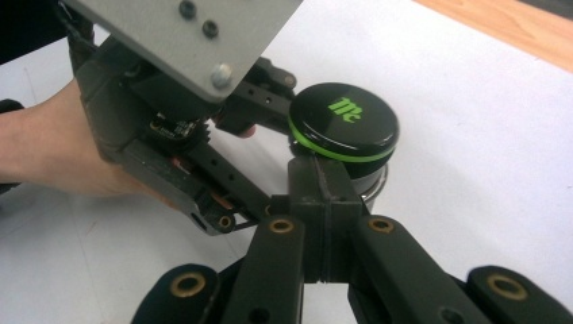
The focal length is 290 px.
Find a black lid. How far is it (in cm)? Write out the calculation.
Pixel: (342, 122)
Opposite edges: (289, 122), (396, 122)
Apparent size = 396 - 289 = 107 px
True size: about 3.8 cm
Distance = focal length * true size / apparent size = 290 * 3.8 / 107 = 10.3 cm
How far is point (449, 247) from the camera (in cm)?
18.3
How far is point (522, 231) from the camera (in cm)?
18.2
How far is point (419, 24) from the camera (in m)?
0.29
